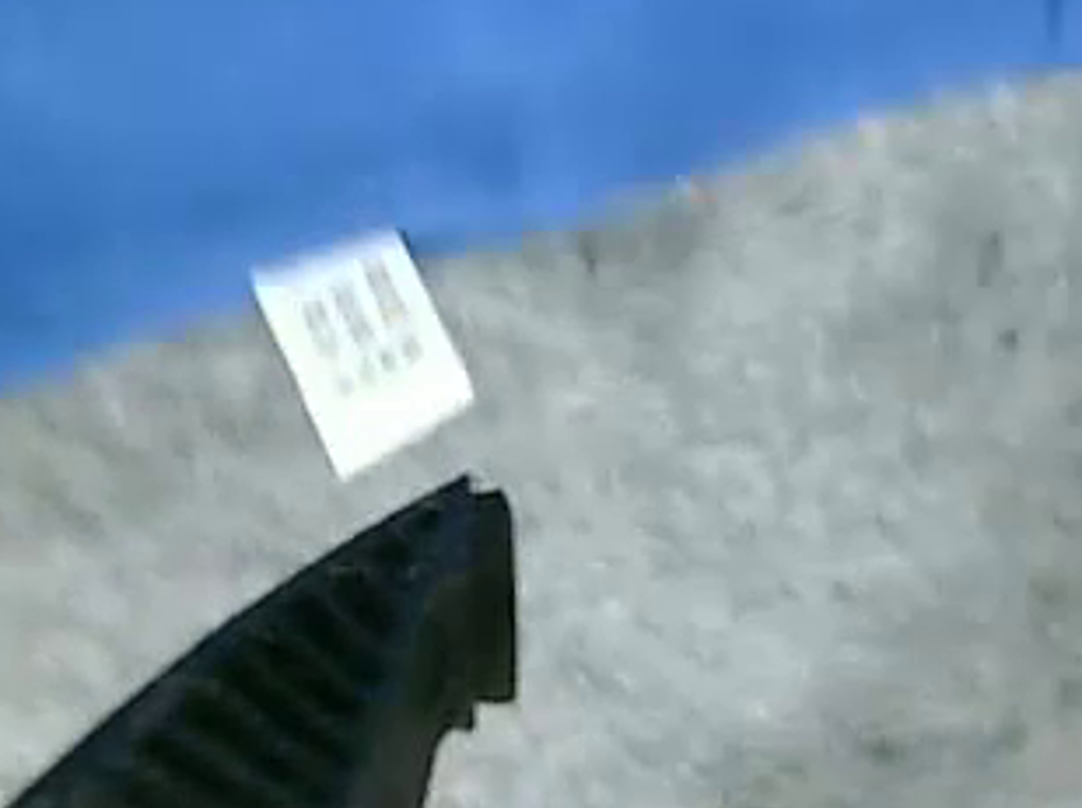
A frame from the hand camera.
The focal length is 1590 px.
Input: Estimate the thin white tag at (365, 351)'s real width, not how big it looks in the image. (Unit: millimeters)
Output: Just about 18 mm.
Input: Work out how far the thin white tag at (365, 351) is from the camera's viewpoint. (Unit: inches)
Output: The depth is 6.8 in.
